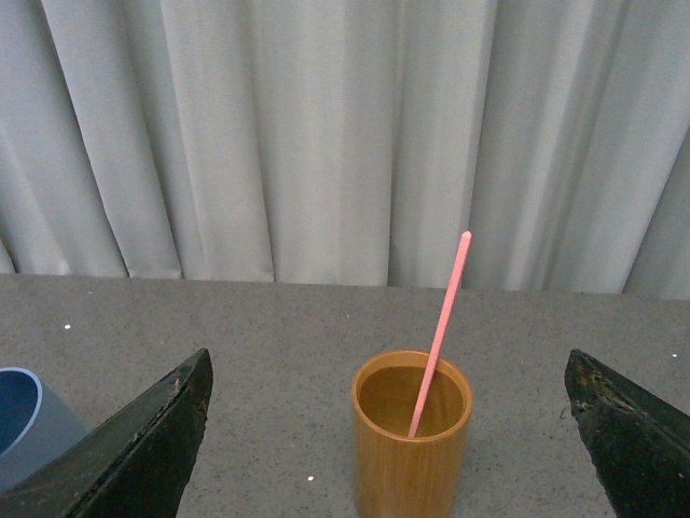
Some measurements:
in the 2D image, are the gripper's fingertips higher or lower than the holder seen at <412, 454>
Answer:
Higher
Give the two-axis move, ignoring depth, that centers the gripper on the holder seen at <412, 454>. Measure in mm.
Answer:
Right by 34 millimetres, down by 171 millimetres
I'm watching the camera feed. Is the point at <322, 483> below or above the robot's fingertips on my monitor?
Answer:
Below
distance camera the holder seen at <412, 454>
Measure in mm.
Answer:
About 272 millimetres
